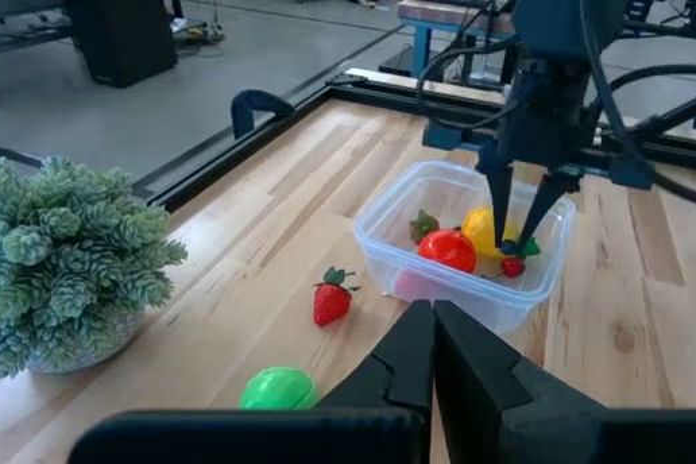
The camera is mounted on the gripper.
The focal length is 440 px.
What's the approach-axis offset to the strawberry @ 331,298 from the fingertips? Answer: 23.2 centimetres
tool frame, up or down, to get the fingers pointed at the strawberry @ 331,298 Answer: down
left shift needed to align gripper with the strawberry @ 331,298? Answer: yes
